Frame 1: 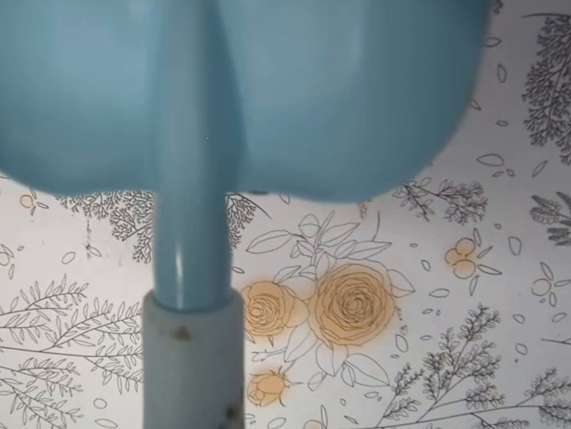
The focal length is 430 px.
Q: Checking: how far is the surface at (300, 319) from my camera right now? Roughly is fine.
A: 21 cm
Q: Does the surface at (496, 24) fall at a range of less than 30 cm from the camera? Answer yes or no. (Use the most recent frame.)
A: yes
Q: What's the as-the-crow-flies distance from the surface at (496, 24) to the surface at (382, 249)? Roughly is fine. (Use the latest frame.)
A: 9 cm
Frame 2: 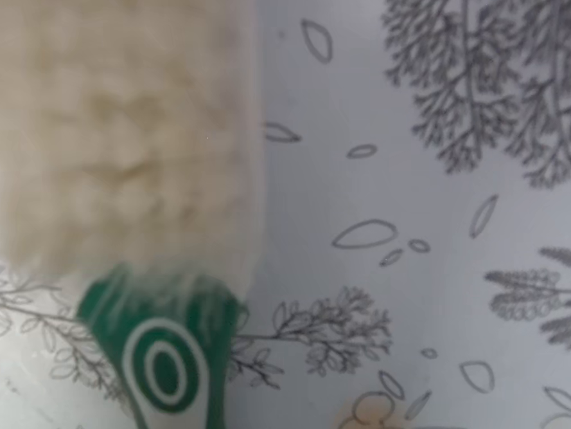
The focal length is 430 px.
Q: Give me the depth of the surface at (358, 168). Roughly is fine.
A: 8 cm
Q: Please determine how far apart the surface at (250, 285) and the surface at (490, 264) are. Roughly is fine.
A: 4 cm
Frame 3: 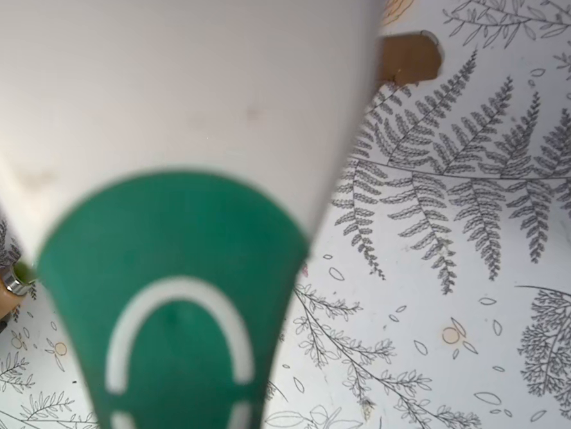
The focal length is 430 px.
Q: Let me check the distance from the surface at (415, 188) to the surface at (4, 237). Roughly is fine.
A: 24 cm
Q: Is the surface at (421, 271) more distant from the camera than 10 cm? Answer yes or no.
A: yes
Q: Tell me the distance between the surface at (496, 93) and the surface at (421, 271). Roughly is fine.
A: 8 cm
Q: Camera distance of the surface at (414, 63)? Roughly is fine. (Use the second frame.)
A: 8 cm
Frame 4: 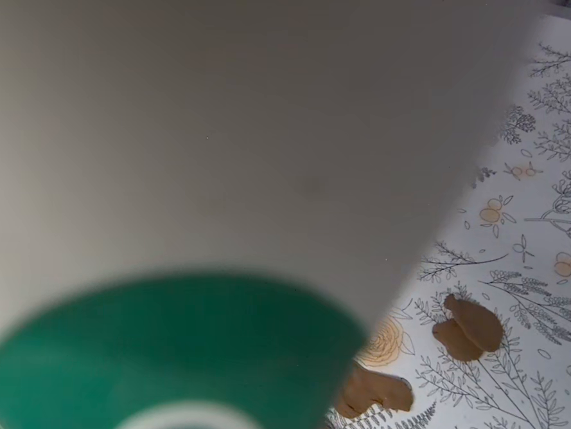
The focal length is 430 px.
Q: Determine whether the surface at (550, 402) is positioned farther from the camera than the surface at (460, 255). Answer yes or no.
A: no
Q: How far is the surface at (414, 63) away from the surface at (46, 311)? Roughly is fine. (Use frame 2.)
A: 8 cm
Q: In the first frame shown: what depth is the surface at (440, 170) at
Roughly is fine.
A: 21 cm
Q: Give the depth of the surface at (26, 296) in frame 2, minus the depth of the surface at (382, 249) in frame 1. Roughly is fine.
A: -14 cm
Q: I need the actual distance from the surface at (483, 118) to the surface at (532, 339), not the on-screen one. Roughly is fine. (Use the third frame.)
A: 10 cm
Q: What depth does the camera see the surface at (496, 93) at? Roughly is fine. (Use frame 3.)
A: 22 cm
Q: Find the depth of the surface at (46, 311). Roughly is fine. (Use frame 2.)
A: 7 cm
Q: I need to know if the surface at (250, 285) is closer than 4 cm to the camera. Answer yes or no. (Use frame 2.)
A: no
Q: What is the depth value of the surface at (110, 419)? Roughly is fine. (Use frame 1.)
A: 20 cm
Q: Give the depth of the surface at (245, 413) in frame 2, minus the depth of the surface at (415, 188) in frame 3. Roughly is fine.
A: -14 cm
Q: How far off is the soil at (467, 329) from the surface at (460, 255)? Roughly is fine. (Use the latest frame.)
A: 5 cm
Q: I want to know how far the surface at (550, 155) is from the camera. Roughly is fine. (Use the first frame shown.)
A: 21 cm
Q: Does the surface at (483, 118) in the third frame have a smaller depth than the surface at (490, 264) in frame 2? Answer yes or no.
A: no
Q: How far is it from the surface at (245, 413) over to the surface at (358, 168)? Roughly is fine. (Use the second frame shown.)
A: 5 cm
